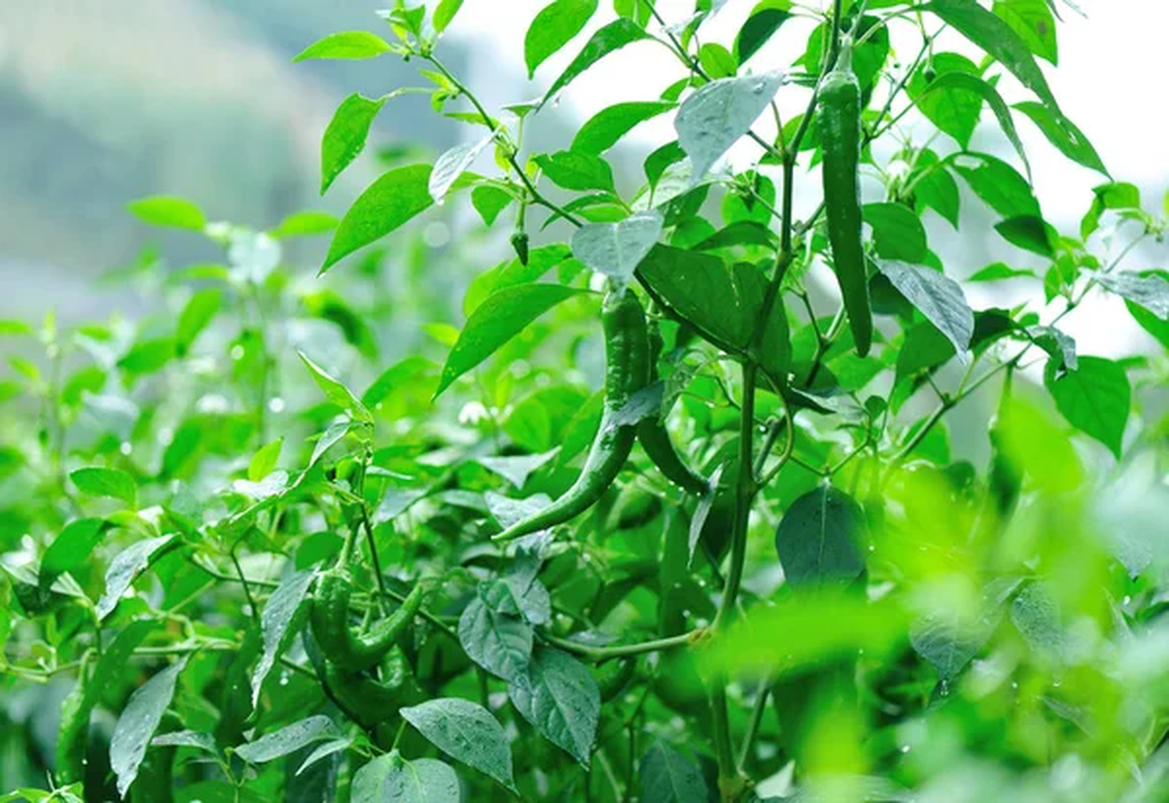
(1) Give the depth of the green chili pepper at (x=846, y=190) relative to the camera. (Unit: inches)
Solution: approximately 30.7 inches
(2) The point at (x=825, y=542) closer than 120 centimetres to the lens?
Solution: yep
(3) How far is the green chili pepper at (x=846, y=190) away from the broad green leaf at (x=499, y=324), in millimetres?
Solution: approximately 178 millimetres
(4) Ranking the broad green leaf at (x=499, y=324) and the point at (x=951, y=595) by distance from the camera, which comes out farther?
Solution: the broad green leaf at (x=499, y=324)
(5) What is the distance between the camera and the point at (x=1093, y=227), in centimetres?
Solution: approximately 101.4 centimetres
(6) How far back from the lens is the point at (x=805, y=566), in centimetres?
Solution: approximately 85.4 centimetres
